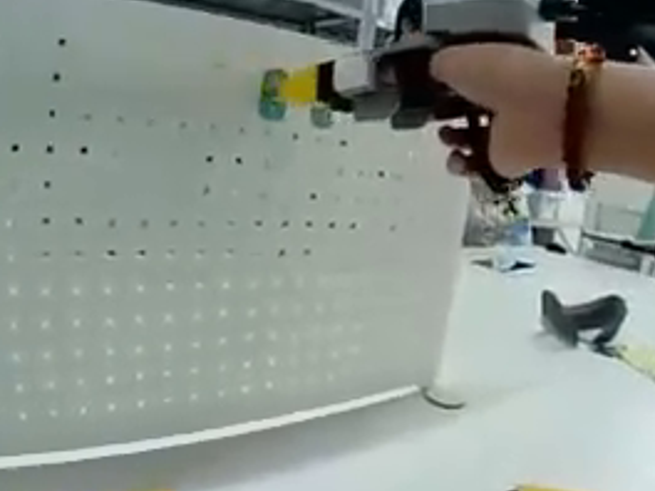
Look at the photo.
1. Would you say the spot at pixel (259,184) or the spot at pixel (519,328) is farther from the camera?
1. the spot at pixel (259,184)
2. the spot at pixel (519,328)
2. the spot at pixel (519,328)
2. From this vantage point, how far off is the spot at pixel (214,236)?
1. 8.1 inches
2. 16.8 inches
2. 16.8 inches
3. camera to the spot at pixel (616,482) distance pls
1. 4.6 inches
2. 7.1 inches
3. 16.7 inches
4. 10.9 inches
3. 16.7 inches
